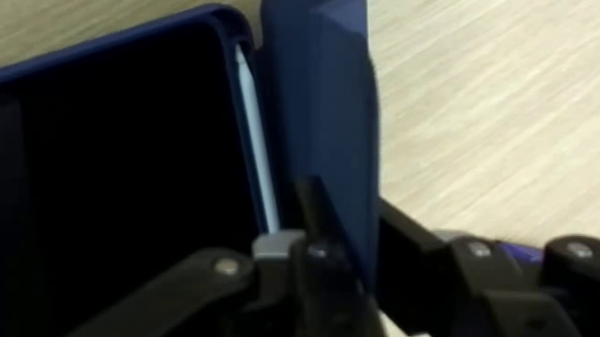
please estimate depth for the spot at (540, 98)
Approximately 0.432 m.
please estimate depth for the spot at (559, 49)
Approximately 0.428 m.
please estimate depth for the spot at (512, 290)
Approximately 0.119 m.
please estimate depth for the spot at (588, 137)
Approximately 0.477 m.
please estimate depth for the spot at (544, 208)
Approximately 0.473 m.
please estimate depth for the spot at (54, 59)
Approximately 0.238 m.
